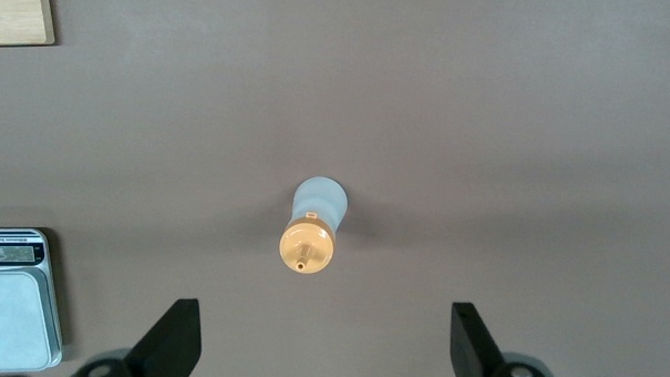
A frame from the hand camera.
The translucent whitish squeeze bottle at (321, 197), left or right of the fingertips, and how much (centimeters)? 2.7 cm to the left
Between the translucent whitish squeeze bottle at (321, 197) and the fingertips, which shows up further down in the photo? the fingertips
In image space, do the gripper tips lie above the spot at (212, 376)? yes
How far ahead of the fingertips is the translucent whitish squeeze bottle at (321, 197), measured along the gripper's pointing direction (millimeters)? 331 mm
